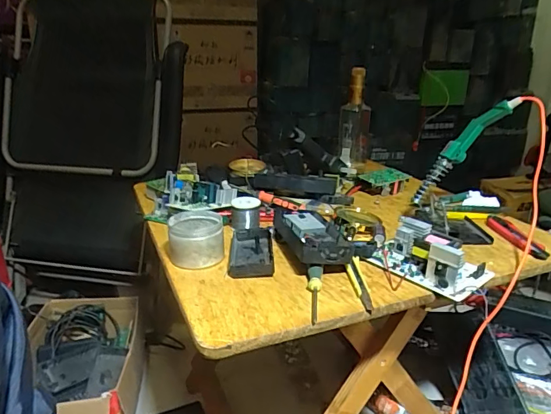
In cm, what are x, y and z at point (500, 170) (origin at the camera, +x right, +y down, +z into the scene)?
(106.3, -17.2, 207.0)

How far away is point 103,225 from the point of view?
1218 millimetres

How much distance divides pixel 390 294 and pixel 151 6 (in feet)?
3.241

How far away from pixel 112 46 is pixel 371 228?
897 millimetres

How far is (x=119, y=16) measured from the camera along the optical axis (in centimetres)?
120.7

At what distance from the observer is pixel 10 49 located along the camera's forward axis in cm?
128.7

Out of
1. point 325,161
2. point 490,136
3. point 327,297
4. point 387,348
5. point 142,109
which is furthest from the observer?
point 490,136

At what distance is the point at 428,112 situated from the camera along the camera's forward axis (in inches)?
67.83

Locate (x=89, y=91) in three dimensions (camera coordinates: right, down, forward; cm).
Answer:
(-51.5, -31.8, 120.9)

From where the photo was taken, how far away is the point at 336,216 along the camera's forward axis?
78.4 cm

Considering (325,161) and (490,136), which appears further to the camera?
(490,136)

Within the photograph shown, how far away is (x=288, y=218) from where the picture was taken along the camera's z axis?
2.351ft

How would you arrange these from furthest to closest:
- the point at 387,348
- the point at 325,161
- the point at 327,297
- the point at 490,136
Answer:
the point at 490,136 → the point at 325,161 → the point at 387,348 → the point at 327,297

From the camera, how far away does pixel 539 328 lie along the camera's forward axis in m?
1.258

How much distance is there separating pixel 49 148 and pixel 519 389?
1.399m

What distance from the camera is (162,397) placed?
1.183m

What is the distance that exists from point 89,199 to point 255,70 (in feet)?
2.188

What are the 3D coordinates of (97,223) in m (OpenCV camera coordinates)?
(-0.496, 0.045, 1.218)

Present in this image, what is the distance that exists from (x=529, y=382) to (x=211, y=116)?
1.219 meters

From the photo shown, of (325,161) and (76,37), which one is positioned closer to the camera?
(325,161)

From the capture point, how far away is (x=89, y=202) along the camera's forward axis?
47.91 inches

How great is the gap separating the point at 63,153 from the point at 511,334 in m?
1.403

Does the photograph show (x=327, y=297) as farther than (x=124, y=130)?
No
